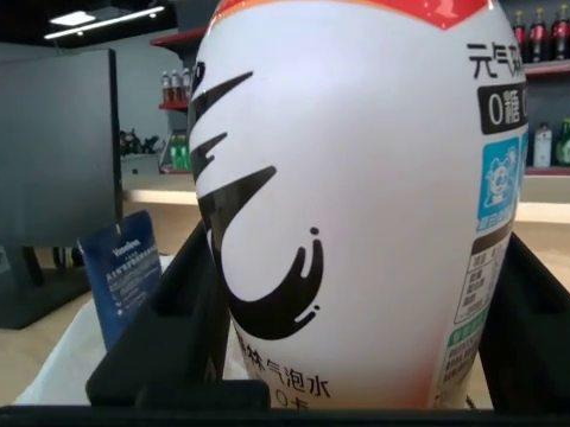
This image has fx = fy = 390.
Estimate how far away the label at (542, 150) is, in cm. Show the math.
True span ≈ 15.6 cm
Edges: (542, 131), (542, 166)
Span in pixels = 166 - 131 = 35 px
Depth = focal length × true span / span in pixels = 390 × 15.6 / 35 = 173.8 cm
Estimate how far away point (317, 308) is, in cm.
7.3
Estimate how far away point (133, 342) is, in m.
0.075
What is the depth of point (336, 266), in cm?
6.8
